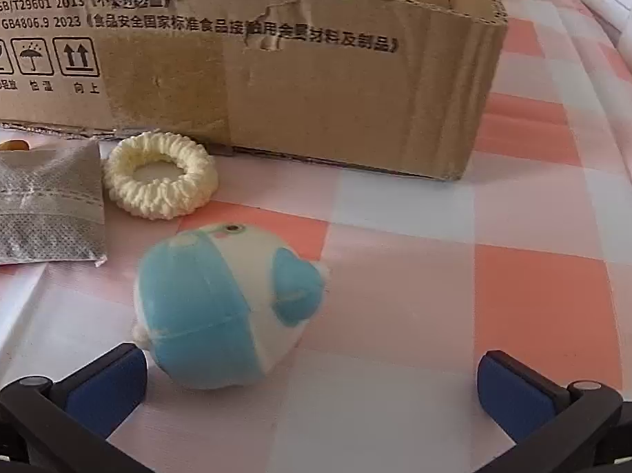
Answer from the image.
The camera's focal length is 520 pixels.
Prompt: Pulled directly away from the camera, would the cream scrunchie at x=161, y=173 lead the way ahead of the blue-and-white plush toy at x=222, y=306?
Response: yes

Prompt: With col = int(2 * x / width), which index would the grey fabric pouch at x=18, y=210 get, column 1 or column 0?
Response: column 0

